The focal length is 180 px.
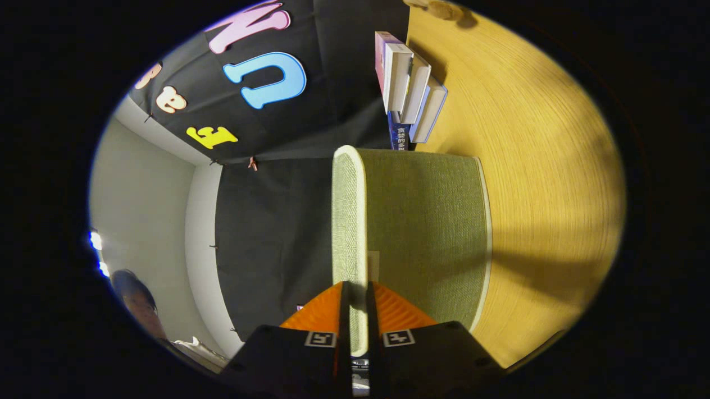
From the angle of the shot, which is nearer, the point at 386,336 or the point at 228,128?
the point at 386,336

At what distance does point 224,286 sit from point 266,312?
17.10 inches

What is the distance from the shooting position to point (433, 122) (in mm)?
298

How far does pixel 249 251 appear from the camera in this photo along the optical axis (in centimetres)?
103.2

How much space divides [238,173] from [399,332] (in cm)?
158.2

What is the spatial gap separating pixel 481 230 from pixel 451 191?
6.3 centimetres

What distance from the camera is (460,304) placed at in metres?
0.148

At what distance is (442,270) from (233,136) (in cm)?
128.6

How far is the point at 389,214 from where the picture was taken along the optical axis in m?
0.162

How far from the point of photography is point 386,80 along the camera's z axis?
25.8cm

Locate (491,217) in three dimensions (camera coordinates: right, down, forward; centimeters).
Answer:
(15.7, 2.2, 17.0)

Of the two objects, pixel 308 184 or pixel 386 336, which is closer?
pixel 386 336

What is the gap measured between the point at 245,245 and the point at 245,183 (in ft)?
1.723

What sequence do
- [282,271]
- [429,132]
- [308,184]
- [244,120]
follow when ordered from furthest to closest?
[308,184], [282,271], [244,120], [429,132]

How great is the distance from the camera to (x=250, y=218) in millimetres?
1114

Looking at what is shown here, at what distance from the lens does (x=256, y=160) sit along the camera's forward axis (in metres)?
1.262

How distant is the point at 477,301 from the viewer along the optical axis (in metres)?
0.149

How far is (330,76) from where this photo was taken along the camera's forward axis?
1.790 feet

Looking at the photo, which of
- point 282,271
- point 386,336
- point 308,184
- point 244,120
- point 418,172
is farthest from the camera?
point 308,184

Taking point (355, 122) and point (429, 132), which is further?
point (355, 122)

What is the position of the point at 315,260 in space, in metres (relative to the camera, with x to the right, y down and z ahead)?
(-0.219, 0.384, 0.957)

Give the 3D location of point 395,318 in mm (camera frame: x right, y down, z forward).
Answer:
(22, 74, 79)

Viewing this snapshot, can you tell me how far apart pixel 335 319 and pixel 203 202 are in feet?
6.046
